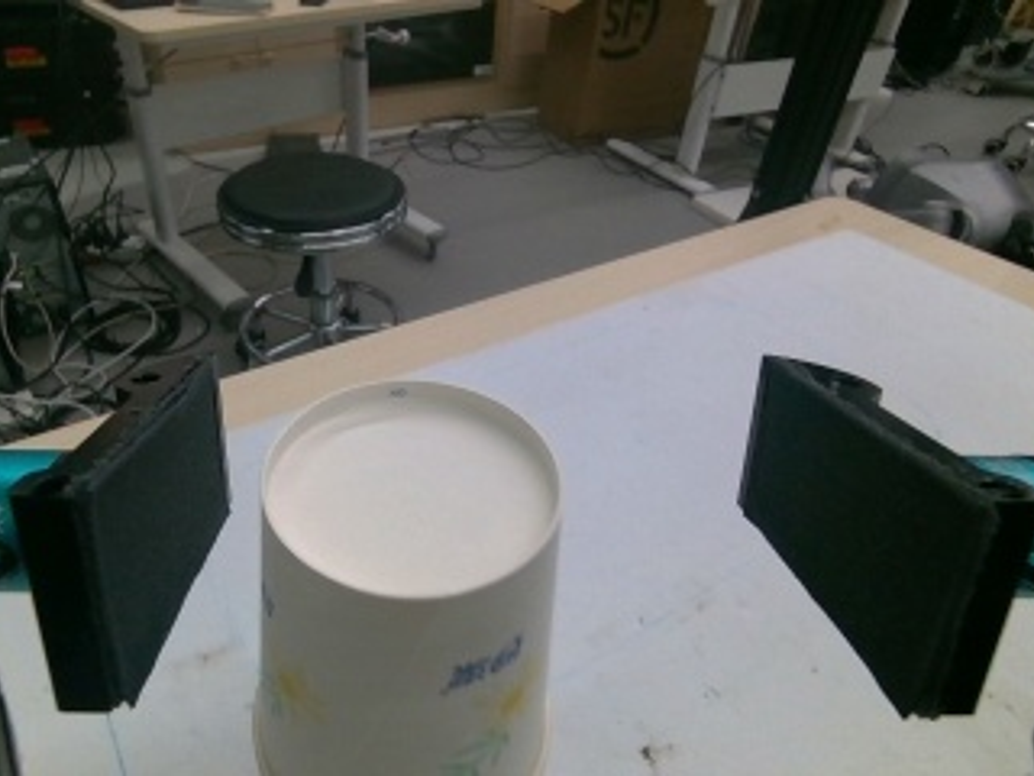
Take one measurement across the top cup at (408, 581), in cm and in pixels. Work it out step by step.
Actual size: about 5.0 cm
Edge pixels: (262, 575), (552, 587)
Apparent size = sqrt((552 - 262)^2 + (587 - 575)^2) = 290 px
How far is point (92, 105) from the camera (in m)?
2.379
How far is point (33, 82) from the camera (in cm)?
227.1
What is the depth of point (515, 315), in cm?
51.7
